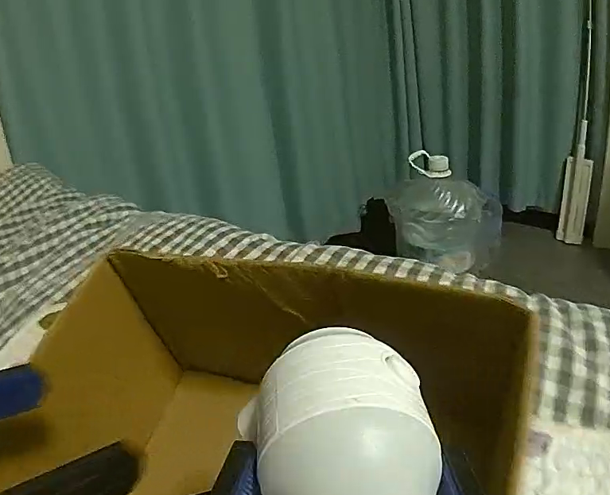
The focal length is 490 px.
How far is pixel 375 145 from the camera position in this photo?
2.022 meters

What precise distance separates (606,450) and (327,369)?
0.703ft

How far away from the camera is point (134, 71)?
1116mm

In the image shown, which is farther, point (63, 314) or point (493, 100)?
point (493, 100)

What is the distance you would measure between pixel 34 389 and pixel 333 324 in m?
0.137

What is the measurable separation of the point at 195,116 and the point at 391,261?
1015 millimetres

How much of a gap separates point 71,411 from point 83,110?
99.2 centimetres

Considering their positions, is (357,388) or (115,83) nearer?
(357,388)

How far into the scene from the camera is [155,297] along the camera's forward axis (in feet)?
0.861

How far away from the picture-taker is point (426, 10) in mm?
1829

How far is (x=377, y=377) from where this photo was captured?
107 mm

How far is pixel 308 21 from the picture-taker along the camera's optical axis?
5.031 feet

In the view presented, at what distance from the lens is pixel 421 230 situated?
1.457 metres

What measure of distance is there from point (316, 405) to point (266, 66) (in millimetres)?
1470

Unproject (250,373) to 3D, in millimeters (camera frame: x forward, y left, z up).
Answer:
(286, 33, -74)

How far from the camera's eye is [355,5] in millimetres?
1734

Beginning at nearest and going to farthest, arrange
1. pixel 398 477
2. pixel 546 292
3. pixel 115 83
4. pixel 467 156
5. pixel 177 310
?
pixel 398 477 → pixel 177 310 → pixel 115 83 → pixel 546 292 → pixel 467 156

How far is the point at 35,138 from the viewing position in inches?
36.99

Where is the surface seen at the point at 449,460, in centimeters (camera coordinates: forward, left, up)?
(9.9, -3.2, -4.7)

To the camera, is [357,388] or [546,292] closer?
[357,388]

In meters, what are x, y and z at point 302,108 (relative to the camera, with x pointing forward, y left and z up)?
(1.610, 0.014, 0.470)

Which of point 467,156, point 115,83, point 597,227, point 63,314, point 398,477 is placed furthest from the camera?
point 467,156

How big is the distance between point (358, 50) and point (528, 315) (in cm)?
182.5
